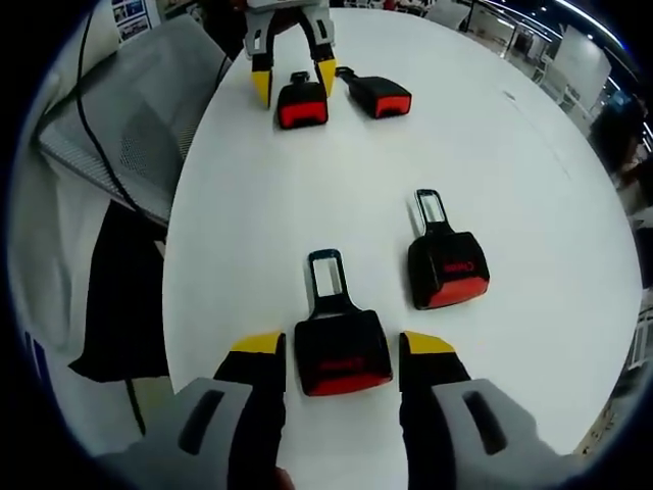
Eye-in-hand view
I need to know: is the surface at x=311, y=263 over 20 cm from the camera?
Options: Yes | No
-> No
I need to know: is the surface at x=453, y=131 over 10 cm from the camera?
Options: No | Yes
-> Yes
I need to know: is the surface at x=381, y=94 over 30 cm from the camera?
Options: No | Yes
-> No
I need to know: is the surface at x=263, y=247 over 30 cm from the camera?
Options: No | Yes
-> No
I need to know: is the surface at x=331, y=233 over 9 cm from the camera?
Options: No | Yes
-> Yes
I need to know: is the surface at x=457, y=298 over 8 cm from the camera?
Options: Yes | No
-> Yes
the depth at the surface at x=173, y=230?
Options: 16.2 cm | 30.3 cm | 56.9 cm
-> 16.2 cm
